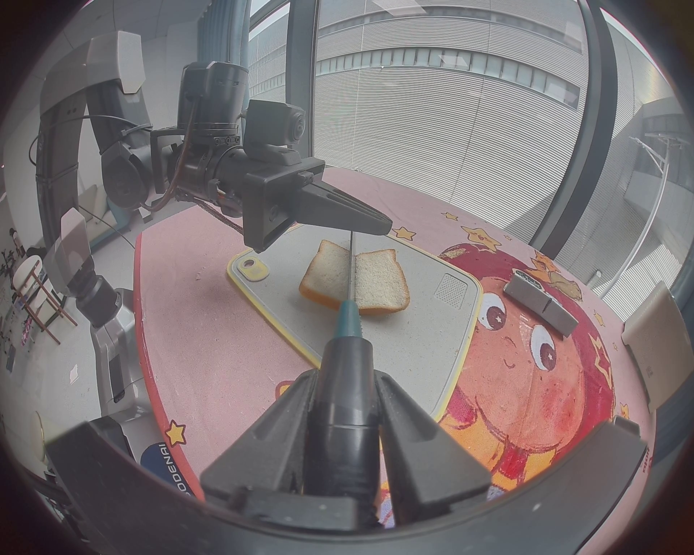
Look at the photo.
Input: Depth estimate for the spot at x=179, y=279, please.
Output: 17.8 cm
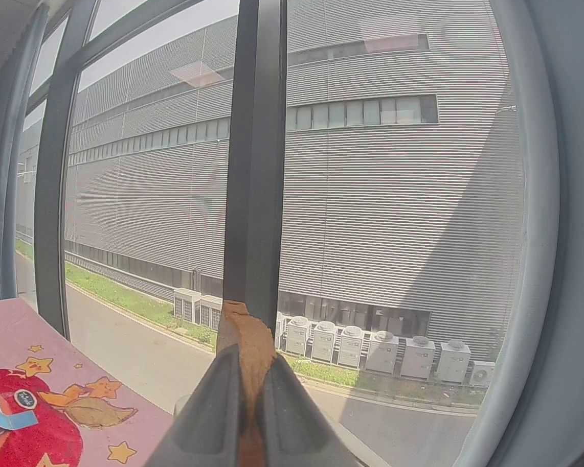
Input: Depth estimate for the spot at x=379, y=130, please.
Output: 56.6 cm
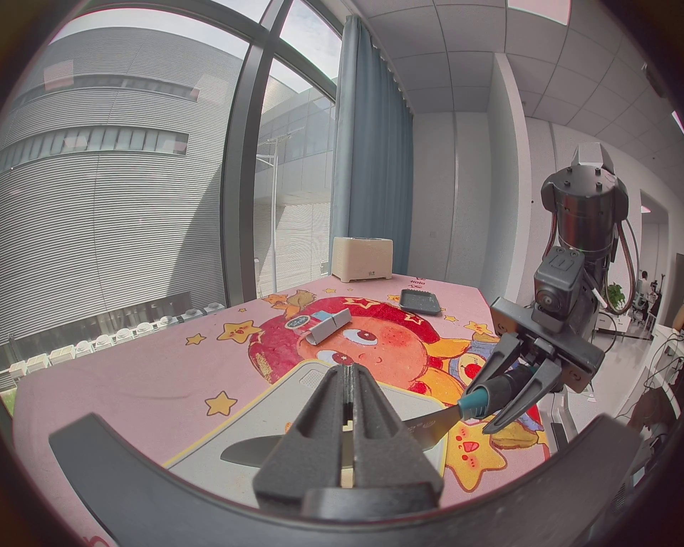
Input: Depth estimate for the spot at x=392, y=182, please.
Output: 176.1 cm
